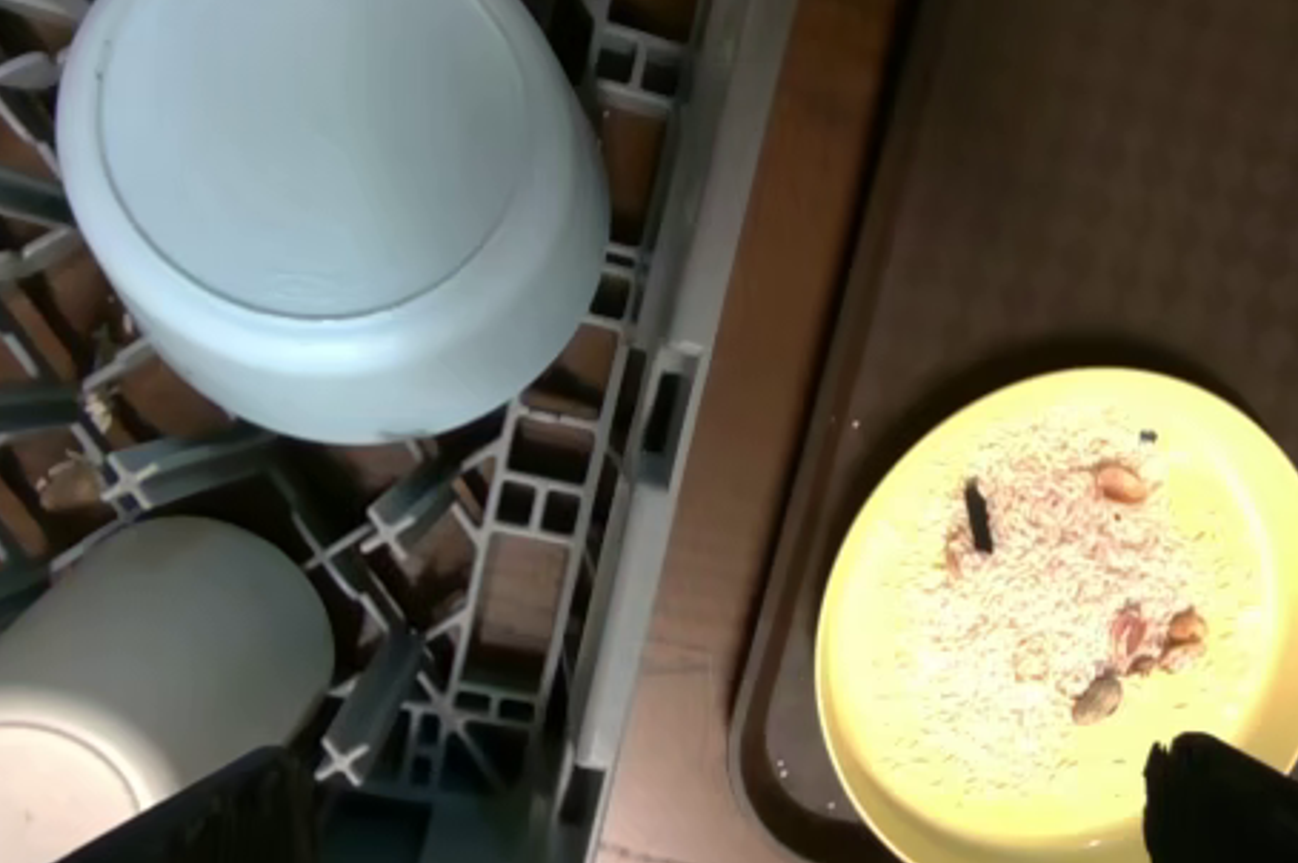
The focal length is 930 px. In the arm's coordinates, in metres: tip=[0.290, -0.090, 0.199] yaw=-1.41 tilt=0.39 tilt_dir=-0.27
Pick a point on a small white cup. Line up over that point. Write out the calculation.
Small white cup: at (155, 672)
Where the gripper would land: (631, 568)
Error right in the image: about -0.103 m
Error up in the image: about -0.023 m
Image right, in the arm's axes = (cos(yaw), sin(yaw)) = (cos(-1.41), sin(-1.41)) = (0.160, -0.987)
Image up, in the arm's axes = (-sin(yaw), cos(yaw)) = (0.987, 0.160)
Move = error right * image right + error up * image up = -0.103 * (0.160, -0.987) + (-0.023) * (0.987, 0.160) = (-0.039, 0.098) m
Goal = tip + move = (0.290, -0.090) + (-0.039, 0.098) = (0.251, 0.008) m
Length of the move = sqrt((-0.039)^2 + 0.098^2) = 0.105 m
Lined up already (within 0.02 m)? 0.105 >= 0.02, so no
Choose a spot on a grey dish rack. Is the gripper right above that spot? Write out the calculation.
Grey dish rack: at (473, 535)
Where the gripper would land: (631, 568)
Error right in the image: about -0.042 m
Error up in the image: about -0.007 m, ignoring height (the point only appears above the landing spot because of the viewpoint)
Image right, in the arm's axes = (cos(yaw), sin(yaw)) = (cos(-1.41), sin(-1.41)) = (0.160, -0.987)
Image up, in the arm's axes = (-sin(yaw), cos(yaw)) = (0.987, 0.160)
Move = error right * image right + error up * image up = -0.042 * (0.160, -0.987) + (-0.007) * (0.987, 0.160) = (-0.014, 0.040) m
Goal = tip + move = (0.290, -0.090) + (-0.014, 0.040) = (0.276, -0.050) m
Length of the move = sqrt((-0.014)^2 + 0.040^2) = 0.042 m
Lined up (within 0.02 m)? 0.042 >= 0.02, so no
